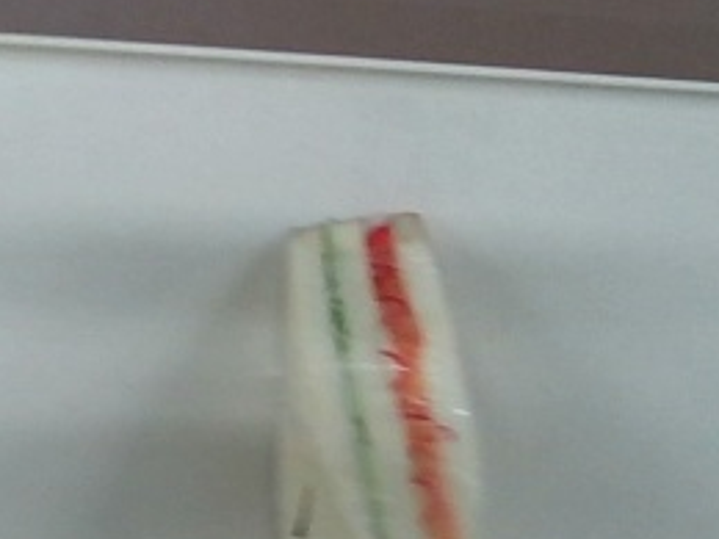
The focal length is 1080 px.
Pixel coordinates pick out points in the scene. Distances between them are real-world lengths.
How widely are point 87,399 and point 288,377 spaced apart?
7.8cm

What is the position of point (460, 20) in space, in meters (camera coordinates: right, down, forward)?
(0.034, -0.087, 0.388)

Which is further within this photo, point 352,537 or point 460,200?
point 460,200

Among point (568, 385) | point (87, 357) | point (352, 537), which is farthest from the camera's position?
point (568, 385)

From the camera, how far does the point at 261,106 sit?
379mm

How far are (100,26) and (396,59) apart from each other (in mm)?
104

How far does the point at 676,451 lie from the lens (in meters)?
0.440

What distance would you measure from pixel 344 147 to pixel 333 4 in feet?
0.165

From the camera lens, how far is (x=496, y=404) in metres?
0.421

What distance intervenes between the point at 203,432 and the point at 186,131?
0.370ft

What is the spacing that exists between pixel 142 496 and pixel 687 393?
21.1 cm

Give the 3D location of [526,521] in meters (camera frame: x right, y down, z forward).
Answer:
(0.063, 0.098, 0.433)

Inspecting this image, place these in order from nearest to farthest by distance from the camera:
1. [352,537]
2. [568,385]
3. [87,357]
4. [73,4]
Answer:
[352,537], [73,4], [87,357], [568,385]

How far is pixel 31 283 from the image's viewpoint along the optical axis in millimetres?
375

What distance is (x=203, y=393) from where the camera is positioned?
0.396 meters

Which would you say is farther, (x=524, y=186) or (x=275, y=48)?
(x=524, y=186)

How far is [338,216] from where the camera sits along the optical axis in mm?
393

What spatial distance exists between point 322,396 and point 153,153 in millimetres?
105

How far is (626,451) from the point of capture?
0.435 metres

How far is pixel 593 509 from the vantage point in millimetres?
438

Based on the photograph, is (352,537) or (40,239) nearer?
(352,537)

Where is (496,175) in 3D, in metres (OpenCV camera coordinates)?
(0.047, -0.034, 0.402)

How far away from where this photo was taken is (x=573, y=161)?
40.6cm
